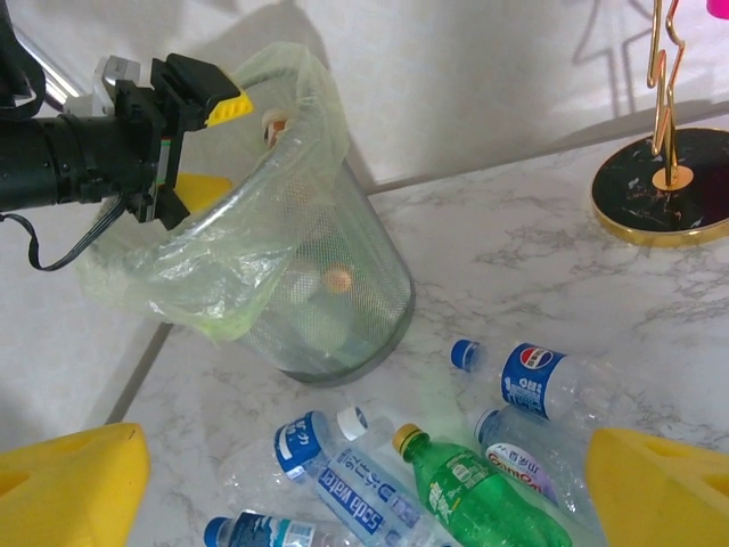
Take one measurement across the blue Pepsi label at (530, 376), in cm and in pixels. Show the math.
Actual size ≈ 5.2 cm
Opposite edges: (522, 407), (538, 347)
Size in pixels = sqrt((538 - 522)^2 + (407 - 347)^2) = 62 px
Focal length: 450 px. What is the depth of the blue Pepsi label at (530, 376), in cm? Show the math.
Distance = focal length * actual size / size in pixels = 450 * 5.2 / 62 = 37.7 cm
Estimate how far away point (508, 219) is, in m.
0.57
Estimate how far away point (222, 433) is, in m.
0.59
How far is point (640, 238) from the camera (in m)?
0.45
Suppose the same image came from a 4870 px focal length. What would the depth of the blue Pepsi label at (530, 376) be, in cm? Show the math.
Distance = focal length * actual size / size in pixels = 4870 * 5.2 / 62 = 408.5 cm
